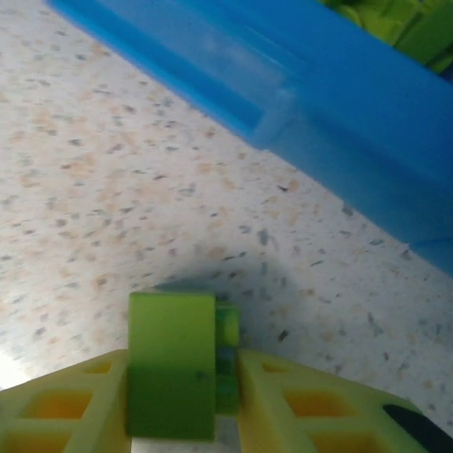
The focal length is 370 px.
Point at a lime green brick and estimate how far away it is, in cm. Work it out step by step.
Pixel: (172, 325)
Opposite edges: (129, 365), (215, 367)
Size in the image = √((215 − 129)² + (367 − 365)²) = 86 px
Real size ≈ 1.9 cm
Depth = focal length × real size ÷ size in the image = 370 × 1.9 ÷ 86 = 8.2 cm
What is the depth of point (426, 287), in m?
0.106
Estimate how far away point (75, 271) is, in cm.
11.6
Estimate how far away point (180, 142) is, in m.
0.118
